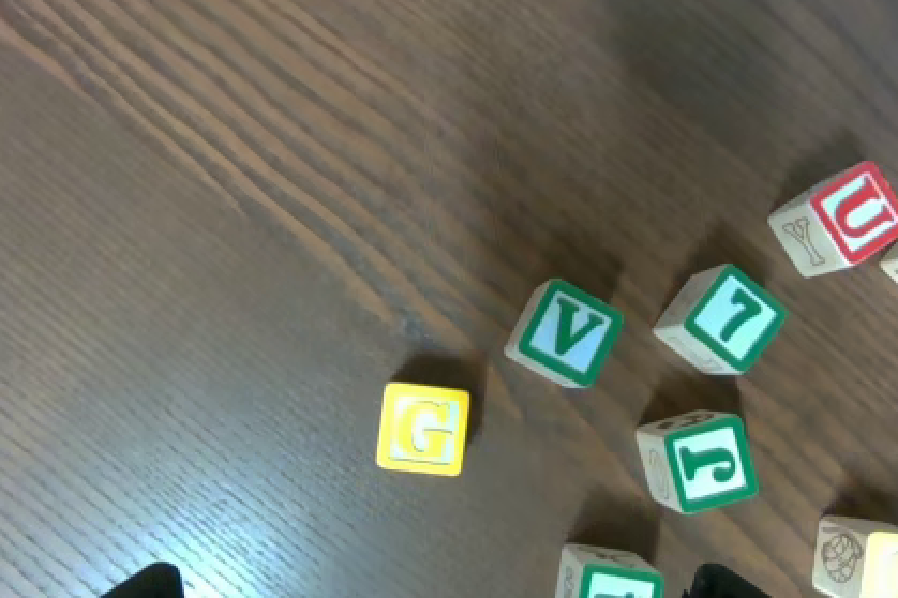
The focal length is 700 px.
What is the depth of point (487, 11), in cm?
28.1
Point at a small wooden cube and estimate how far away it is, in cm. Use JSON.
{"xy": [607, 596], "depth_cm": 24.6}
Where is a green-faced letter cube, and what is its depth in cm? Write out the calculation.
Position in the image: (693, 444)
Opposite edges: (686, 415), (708, 509)
Size in pixels = sqrt((708 - 686)^2 + (509 - 415)^2) = 97 px
Actual size ≈ 3.4 cm
Depth = focal length * actual size / size in pixels = 700 * 3.4 / 97 = 24.5 cm
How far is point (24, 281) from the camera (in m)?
0.268
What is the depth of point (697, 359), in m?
0.269
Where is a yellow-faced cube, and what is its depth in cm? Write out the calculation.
Position in the image: (421, 436)
Opposite edges: (418, 473), (428, 385)
Size in pixels = sqrt((428 - 418)^2 + (473 - 385)^2) = 89 px
Actual size ≈ 3.1 cm
Depth = focal length * actual size / size in pixels = 700 * 3.1 / 89 = 24.4 cm
